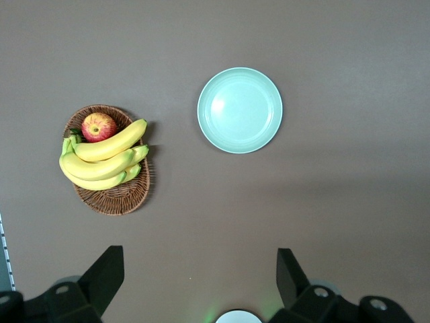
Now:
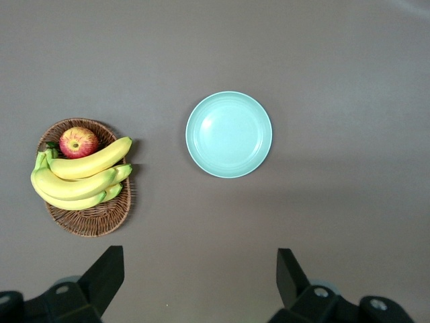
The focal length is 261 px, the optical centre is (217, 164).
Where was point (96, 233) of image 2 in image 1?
[120, 212]
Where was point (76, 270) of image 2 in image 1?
[106, 246]
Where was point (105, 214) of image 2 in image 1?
[128, 194]
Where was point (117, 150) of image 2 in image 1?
[134, 132]
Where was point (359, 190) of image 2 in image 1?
[376, 160]
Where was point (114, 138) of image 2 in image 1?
[130, 121]
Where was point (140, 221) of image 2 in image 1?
[160, 199]
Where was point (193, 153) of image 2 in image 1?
[206, 131]
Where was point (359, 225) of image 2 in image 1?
[378, 195]
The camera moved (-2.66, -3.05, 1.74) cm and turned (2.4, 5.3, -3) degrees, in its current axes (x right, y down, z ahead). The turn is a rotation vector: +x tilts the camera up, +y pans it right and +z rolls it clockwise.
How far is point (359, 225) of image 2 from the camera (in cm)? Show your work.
Same point in image 1: (378, 195)
Lens distortion: small
With the camera's turn undone = (378, 195) rotated by (-2.4, -5.3, 3) degrees = (345, 212)
Disparity in x = 345 - 359 = -14 px
Pixels from centre = 345 - 217 = 128 px
Depth = (focal length * move right - pixels from centre * move ahead) / disparity = (261 * (-2.66) - 128 * 1.74) / (-14) = (-694.26 - 222.72) / (-14) = -916.98 / (-14) = 65.5 cm
